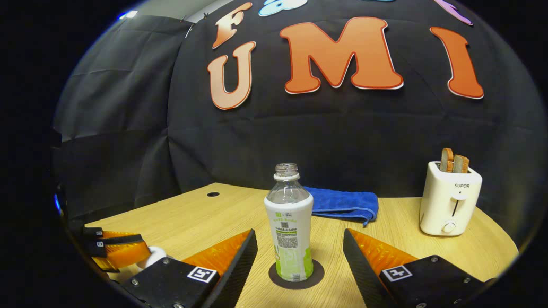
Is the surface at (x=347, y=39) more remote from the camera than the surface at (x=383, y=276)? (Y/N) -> Y
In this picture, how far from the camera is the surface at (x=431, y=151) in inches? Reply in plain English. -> I'd estimate 11.5 inches.
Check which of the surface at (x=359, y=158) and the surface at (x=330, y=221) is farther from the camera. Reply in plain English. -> I think the surface at (x=359, y=158).
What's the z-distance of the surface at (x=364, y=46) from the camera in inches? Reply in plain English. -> 12.2 inches or so.
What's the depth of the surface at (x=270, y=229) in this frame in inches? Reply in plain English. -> That's 13.8 inches.
